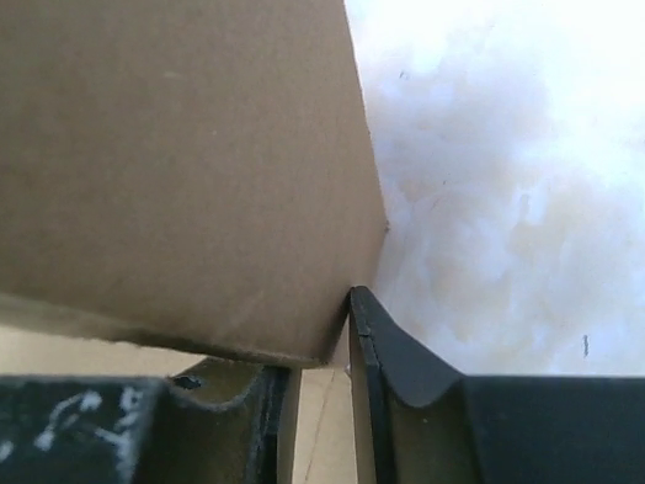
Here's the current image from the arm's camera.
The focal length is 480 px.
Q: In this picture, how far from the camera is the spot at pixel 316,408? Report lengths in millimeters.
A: Approximately 186 mm
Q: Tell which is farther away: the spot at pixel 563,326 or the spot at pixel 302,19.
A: The spot at pixel 563,326
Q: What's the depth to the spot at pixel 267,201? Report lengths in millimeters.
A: Approximately 87 mm
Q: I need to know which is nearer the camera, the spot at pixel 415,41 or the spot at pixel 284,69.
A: The spot at pixel 284,69
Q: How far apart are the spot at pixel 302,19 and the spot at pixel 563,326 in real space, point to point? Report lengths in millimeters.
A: Approximately 142 mm
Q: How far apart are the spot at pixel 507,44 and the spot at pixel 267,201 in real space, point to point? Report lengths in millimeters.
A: Approximately 159 mm
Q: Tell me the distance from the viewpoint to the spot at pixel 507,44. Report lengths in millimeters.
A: Approximately 197 mm
